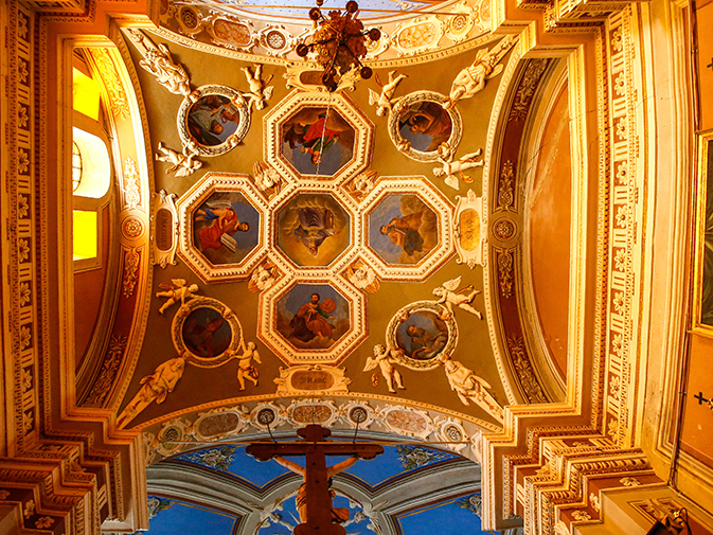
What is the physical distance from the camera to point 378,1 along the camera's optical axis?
987 cm

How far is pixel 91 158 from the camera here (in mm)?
9727

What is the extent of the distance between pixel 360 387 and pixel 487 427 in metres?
2.77

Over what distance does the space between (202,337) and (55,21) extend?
6631 millimetres

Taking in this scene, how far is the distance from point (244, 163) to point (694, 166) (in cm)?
812

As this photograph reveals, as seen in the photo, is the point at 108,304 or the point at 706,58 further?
the point at 108,304

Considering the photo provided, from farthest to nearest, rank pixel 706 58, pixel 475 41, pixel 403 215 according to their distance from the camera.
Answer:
pixel 403 215, pixel 475 41, pixel 706 58

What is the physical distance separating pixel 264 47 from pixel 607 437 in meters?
9.36

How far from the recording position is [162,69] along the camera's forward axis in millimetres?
9397

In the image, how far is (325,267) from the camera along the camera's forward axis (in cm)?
1163

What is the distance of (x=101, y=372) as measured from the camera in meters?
9.38

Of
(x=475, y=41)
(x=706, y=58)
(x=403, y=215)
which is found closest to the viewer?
(x=706, y=58)

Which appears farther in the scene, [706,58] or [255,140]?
[255,140]

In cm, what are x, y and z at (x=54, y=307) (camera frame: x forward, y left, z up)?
(703, 456, -61)

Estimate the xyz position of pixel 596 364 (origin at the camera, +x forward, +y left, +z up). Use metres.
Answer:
(8.13, -3.73, -1.52)

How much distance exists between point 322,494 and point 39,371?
4.48 meters

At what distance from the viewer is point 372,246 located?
38.1ft

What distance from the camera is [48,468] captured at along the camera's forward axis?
248 inches

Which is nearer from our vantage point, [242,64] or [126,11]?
[126,11]

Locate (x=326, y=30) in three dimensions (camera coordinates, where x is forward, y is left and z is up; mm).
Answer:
(6945, 442, 3409)

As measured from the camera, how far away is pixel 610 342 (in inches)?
310

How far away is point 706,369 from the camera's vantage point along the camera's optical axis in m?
6.19

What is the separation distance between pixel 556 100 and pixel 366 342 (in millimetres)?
6304
